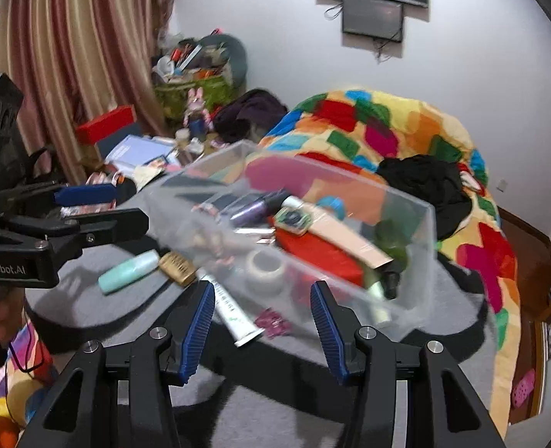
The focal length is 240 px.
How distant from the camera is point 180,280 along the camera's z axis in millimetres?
205

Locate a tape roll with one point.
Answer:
(265, 266)

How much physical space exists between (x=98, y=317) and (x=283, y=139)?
2.204 feet

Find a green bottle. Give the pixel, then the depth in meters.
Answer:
(390, 239), 0.230 meters

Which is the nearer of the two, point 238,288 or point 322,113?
point 238,288

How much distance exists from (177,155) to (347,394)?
91.4 cm

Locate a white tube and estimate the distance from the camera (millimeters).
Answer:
(231, 312), 183 millimeters

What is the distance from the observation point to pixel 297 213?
25.7 cm

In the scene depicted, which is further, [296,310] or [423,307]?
[296,310]

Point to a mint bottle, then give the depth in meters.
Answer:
(128,271), 0.201 meters

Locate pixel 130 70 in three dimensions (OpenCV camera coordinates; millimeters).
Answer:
(-1047, -1152, 1243)

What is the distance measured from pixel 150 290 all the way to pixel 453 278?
13.13 inches

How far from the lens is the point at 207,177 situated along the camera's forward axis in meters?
0.272

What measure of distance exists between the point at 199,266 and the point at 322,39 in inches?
68.05

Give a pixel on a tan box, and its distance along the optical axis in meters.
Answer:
[175,266], 0.216 meters

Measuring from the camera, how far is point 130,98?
1.384 m

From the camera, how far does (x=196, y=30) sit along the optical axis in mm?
1481

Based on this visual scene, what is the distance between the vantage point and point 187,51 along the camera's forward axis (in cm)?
147.2

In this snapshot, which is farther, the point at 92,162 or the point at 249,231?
the point at 92,162

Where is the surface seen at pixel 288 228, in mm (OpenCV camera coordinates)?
(14, 5, 249)

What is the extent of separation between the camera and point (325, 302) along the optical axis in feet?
0.324

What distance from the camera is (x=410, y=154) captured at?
2.346 feet

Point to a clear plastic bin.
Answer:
[419, 249]
